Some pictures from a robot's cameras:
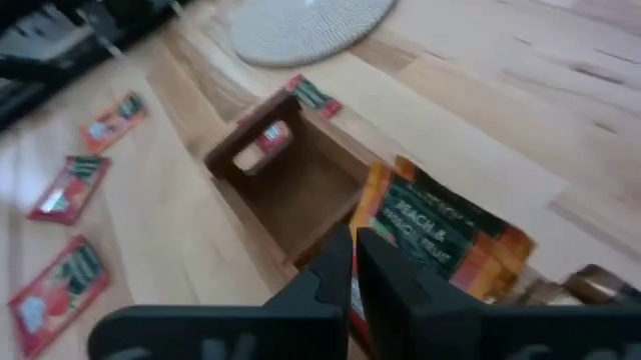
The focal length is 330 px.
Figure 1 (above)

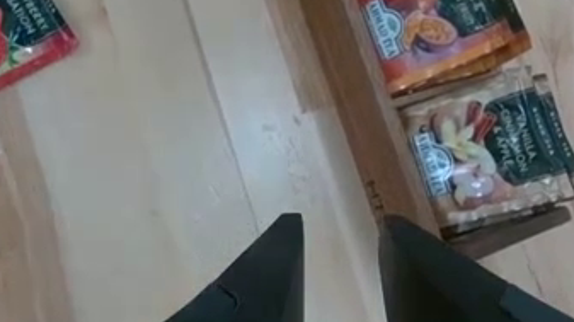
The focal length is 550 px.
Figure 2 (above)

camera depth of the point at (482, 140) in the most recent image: 10.6 inches
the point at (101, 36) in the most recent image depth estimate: 11.3 inches
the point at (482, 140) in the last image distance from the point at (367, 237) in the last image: 3.3 inches
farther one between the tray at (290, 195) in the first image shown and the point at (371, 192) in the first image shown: The tray at (290, 195) in the first image shown
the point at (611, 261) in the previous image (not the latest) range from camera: 6.3 inches
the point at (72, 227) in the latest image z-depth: 10.5 inches
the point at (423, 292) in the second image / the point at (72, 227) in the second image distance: 8.8 inches
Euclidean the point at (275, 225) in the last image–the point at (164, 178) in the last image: 7.5 inches
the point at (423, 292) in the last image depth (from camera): 3.2 inches
